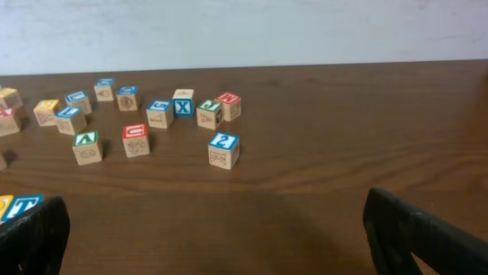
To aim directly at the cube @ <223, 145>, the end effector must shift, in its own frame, down.
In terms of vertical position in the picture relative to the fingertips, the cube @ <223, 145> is further up.
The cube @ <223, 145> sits 250 mm from the gripper's fingertips.
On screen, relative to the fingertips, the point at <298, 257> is lower.
